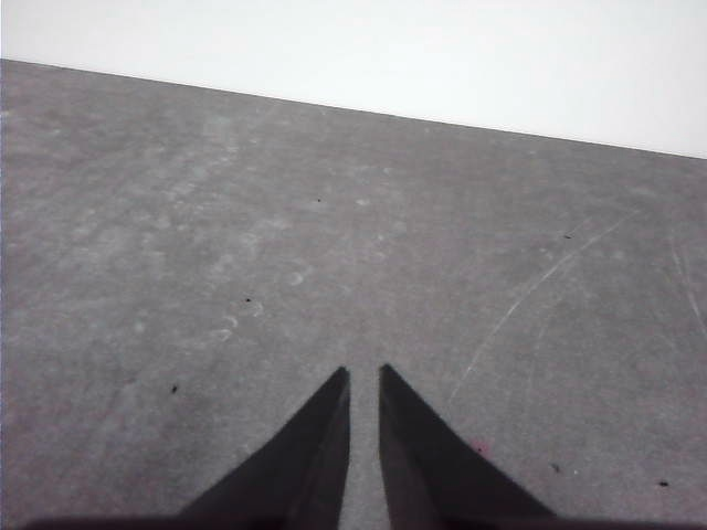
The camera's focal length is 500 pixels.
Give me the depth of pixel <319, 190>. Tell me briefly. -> Depth: 479 millimeters.
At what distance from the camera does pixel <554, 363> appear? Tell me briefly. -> Looks like 312 millimeters.
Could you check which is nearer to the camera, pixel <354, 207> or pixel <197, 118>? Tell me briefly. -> Closer: pixel <354, 207>
